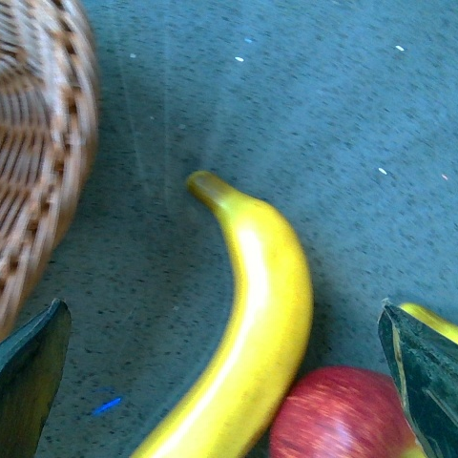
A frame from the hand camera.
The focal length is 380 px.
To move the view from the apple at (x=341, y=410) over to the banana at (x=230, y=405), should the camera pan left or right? left
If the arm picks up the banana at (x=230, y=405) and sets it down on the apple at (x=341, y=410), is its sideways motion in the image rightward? yes
